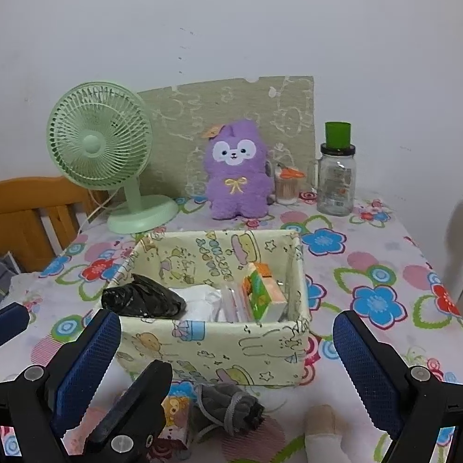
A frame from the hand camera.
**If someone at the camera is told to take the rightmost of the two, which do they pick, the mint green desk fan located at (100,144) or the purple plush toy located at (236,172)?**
the purple plush toy

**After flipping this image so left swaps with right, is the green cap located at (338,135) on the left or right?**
left

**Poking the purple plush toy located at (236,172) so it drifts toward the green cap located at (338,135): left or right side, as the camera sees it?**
left

